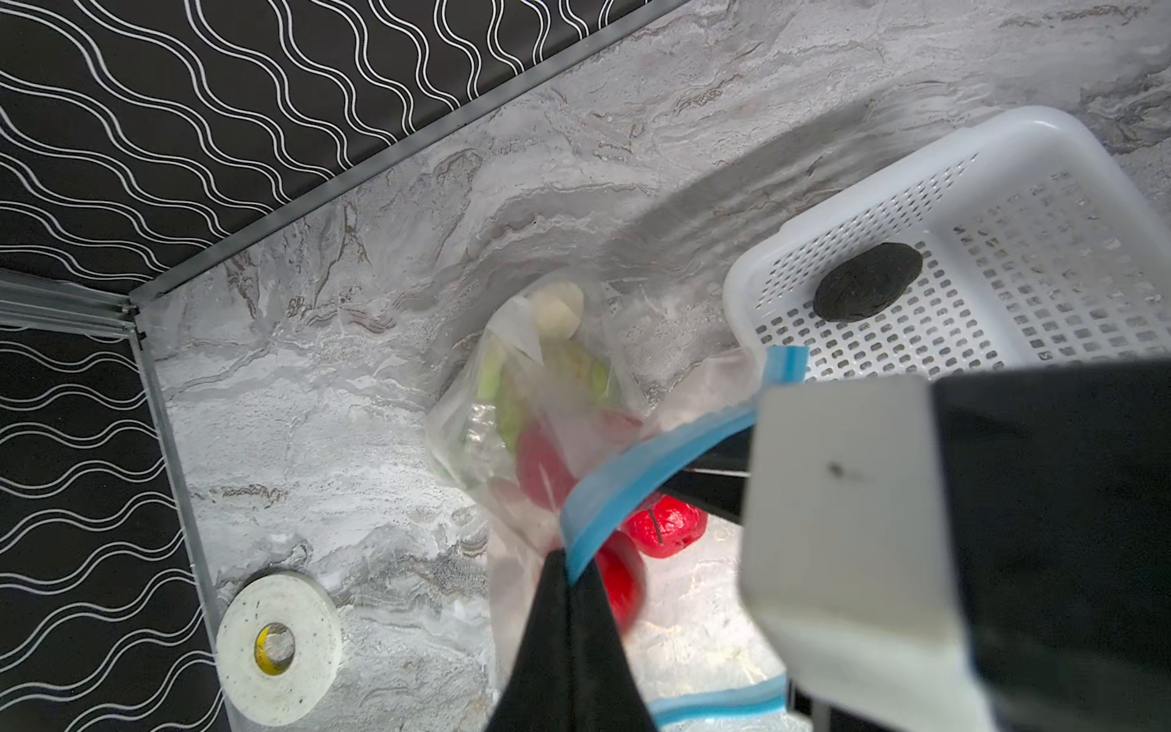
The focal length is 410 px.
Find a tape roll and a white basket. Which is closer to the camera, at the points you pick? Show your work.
Tape roll: pixel (274, 690), depth ≈ 37.4 cm
White basket: pixel (1043, 240), depth ≈ 30.7 cm
Compare the depths: 30.7 < 37.4
Answer: white basket
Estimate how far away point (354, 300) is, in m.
0.429
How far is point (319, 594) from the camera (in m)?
0.385
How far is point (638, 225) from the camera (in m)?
0.407
